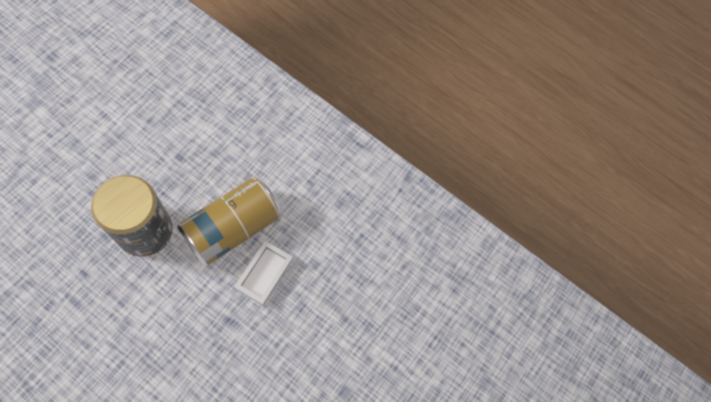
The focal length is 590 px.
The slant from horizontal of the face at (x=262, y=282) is 0°.
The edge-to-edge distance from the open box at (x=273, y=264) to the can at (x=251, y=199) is 0.014 m.
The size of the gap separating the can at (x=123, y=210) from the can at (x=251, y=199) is 0.013 m.
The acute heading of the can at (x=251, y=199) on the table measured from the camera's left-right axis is 37°.
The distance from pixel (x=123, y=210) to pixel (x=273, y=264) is 0.203 m.
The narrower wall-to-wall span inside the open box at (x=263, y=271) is 0.032 m.
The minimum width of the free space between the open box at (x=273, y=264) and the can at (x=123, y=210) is 0.110 m.
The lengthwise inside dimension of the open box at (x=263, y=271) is 0.061 m.
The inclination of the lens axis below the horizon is 69°.
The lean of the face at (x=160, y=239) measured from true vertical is 0°.
